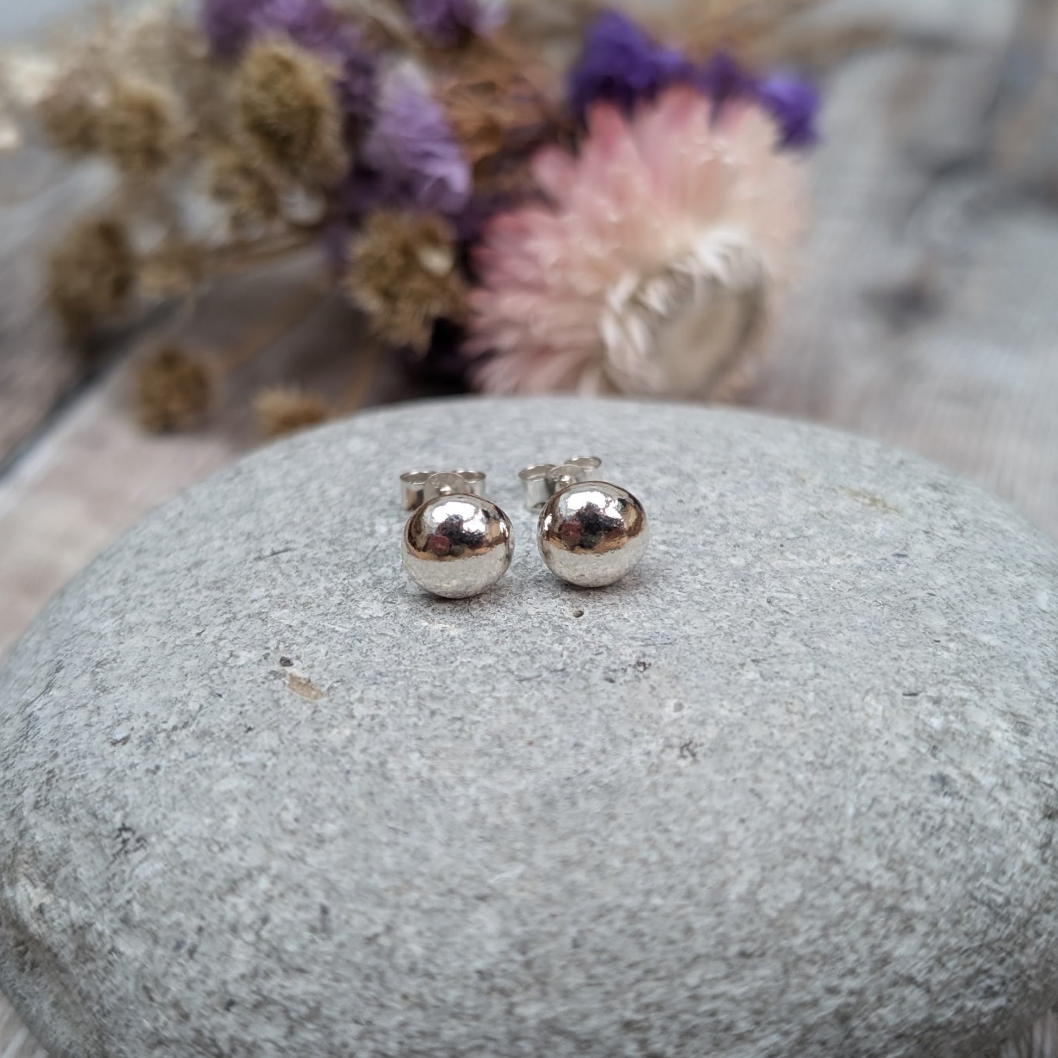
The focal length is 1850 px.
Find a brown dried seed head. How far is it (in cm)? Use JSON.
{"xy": [290, 112], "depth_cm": 15.2}
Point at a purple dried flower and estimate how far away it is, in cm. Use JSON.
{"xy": [418, 153], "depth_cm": 15.6}
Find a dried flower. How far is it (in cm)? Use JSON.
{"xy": [639, 253], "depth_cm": 14.9}
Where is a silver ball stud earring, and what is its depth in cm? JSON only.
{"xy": [585, 523], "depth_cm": 10.8}
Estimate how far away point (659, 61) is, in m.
0.162
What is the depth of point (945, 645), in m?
0.107
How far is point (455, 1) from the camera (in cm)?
16.1
